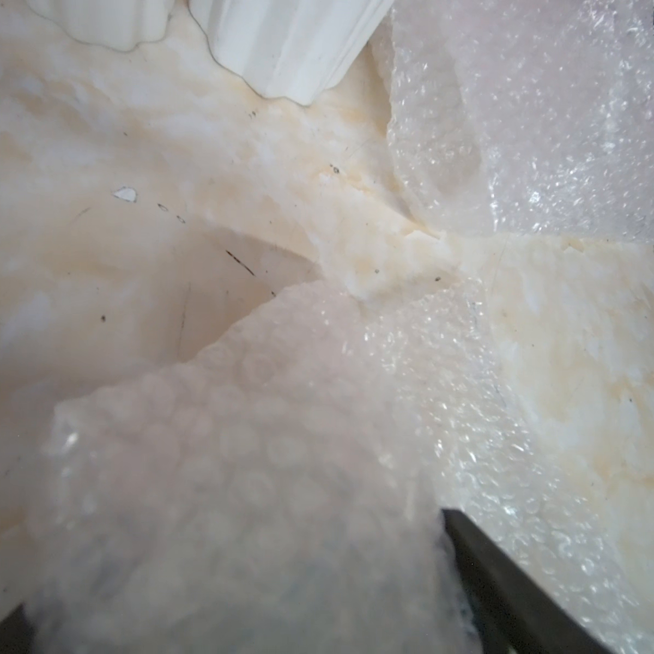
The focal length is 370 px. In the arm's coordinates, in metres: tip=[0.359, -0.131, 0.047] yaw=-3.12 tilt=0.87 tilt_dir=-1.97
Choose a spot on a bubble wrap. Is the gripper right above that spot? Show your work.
Bubble wrap: pixel (532, 123)
Spot straight below the gripper: (239, 510)
Error right in the image ≈ 0.111 m
Error up in the image ≈ 0.148 m
Image right, in the arm's axes = (cos(yaw), sin(yaw)) = (cos(-3.12), sin(-3.12)) = (-1.000, -0.022)
Image up, in the arm's axes = (-sin(yaw), cos(yaw)) = (0.022, -1.000)
Move = error right · image right + error up · image up = 0.111 · (-1.000, -0.022) + 0.148 · (0.022, -1.000) = (-0.108, -0.150) m
Goal = tip + move = (0.359, -0.131) + (-0.108, -0.150) = (0.251, -0.281) m
Distance to move = √((-0.108)² + (-0.150)²) = 0.185 m
Lined up (within 0.02 m)? 0.185 ≥ 0.02, so no
